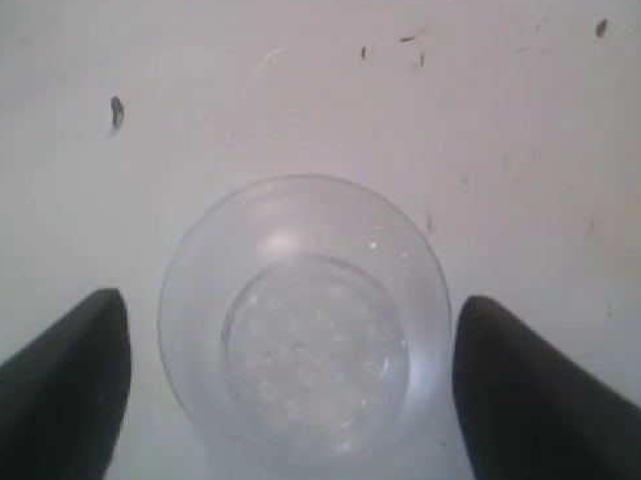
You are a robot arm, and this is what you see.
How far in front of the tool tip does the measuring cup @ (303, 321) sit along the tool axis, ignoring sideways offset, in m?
0.078 meters.
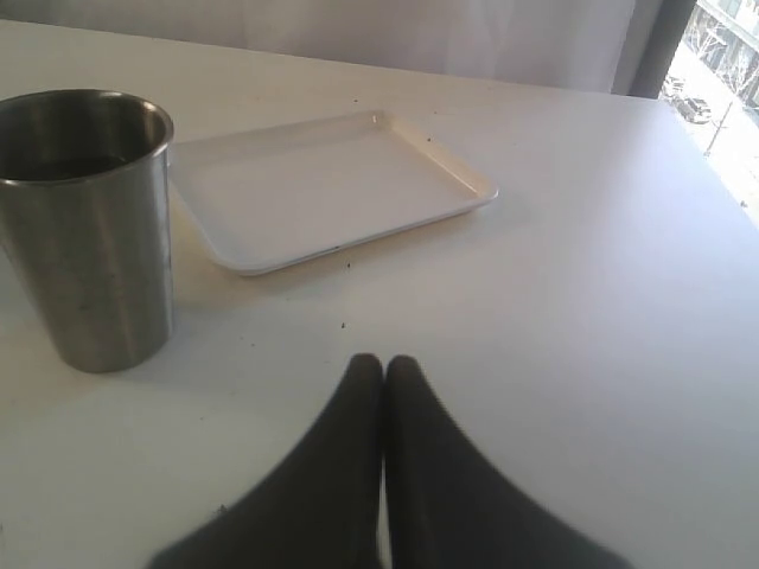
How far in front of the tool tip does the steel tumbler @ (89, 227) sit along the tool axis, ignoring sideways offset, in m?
0.133 meters.
